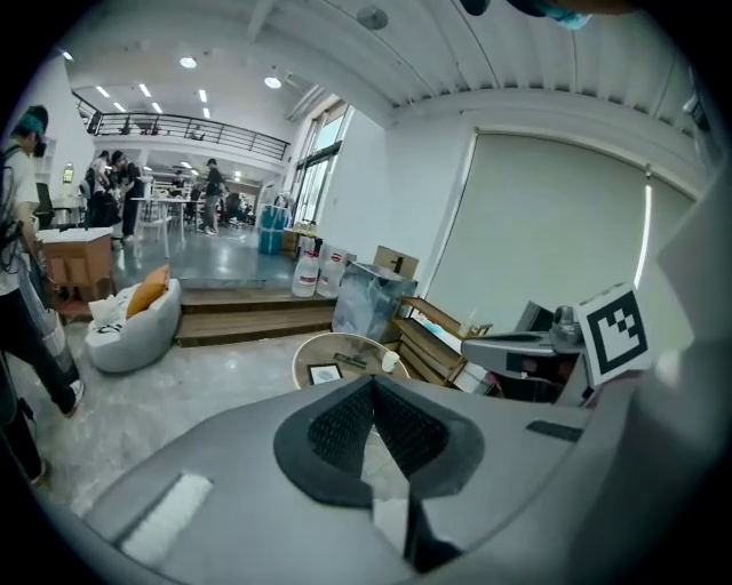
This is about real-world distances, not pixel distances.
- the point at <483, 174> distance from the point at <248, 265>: 2.98 metres
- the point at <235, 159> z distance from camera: 4.25 metres
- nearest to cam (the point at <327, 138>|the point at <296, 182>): The point at <327, 138>
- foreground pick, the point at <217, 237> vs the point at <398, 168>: The point at <398, 168>
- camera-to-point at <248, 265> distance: 2.08 metres
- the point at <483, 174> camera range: 1.34 metres
